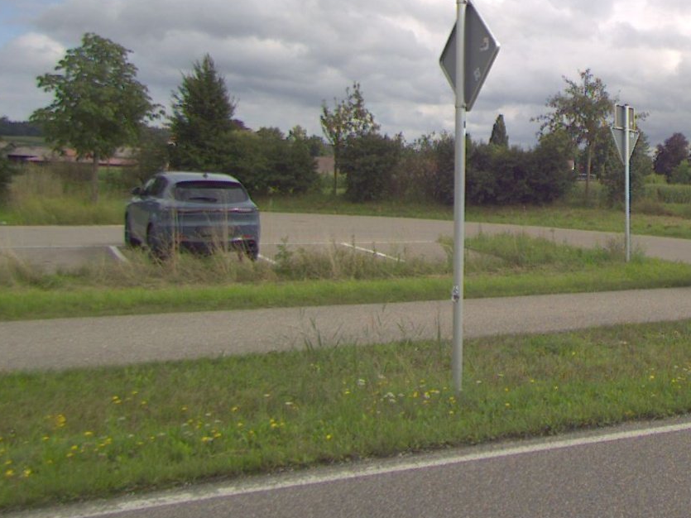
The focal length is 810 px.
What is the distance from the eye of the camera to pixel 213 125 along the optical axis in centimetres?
3839

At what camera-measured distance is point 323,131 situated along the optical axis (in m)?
36.1

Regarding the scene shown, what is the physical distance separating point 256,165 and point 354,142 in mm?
5234

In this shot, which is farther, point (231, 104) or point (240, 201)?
point (231, 104)

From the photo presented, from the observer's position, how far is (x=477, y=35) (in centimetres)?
572

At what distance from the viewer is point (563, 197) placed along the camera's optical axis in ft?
103

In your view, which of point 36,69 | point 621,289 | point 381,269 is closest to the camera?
point 621,289

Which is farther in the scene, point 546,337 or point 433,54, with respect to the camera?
point 546,337

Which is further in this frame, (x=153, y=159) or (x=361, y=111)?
(x=153, y=159)

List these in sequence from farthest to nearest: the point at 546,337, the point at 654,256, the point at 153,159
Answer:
the point at 153,159, the point at 654,256, the point at 546,337

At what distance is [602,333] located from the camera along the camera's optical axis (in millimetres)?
9119

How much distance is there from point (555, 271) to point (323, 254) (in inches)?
160

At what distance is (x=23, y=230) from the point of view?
20.0 metres

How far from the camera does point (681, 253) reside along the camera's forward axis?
1734 cm

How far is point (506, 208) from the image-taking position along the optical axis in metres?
31.3

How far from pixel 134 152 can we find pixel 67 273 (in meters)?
27.3

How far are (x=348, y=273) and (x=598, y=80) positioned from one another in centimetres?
2135

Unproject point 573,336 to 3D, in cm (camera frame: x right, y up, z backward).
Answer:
(251, -84, -883)

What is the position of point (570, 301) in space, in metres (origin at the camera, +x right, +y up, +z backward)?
(3.09, -0.59, -10.99)

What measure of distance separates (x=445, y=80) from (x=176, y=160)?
32.8m

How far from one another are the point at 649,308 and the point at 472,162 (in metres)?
23.0

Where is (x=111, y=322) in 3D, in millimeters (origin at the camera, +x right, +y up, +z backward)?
(-2420, -628, -9547)

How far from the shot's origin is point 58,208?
24563 mm
